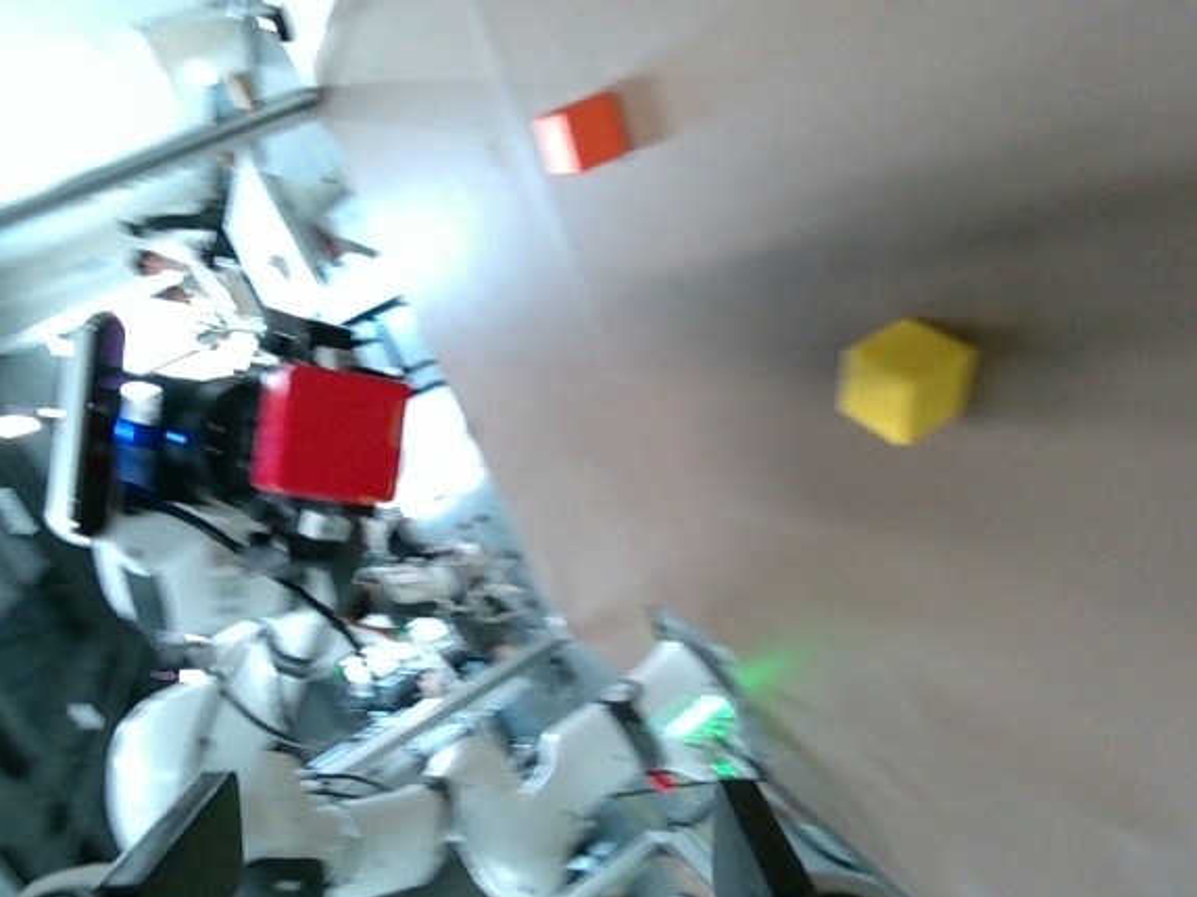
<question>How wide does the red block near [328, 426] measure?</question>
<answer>The red block near [328, 426]: about 49 millimeters.</answer>
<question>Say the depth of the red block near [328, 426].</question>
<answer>The depth is 279 millimeters.</answer>
